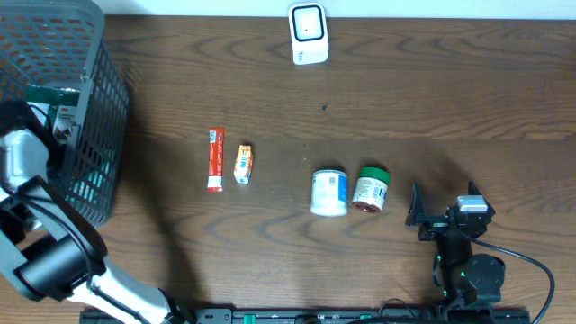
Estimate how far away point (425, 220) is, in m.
0.71
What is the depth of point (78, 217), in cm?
51.0
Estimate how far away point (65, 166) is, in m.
0.75
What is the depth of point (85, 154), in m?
0.81
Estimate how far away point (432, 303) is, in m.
0.73
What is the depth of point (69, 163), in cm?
76.3
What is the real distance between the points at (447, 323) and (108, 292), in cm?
50.5
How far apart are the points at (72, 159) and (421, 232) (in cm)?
66.2
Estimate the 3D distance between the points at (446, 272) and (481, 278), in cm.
9.1
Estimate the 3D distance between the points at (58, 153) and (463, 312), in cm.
72.9
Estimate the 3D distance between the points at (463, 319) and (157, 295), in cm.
49.2
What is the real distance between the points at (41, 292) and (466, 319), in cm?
59.2
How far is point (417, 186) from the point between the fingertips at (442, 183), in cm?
5.3
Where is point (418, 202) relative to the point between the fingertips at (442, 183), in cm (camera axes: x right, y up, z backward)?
-5.8, -3.3, 4.2
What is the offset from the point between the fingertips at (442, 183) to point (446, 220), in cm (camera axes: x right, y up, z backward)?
-1.7, -5.9, 6.6
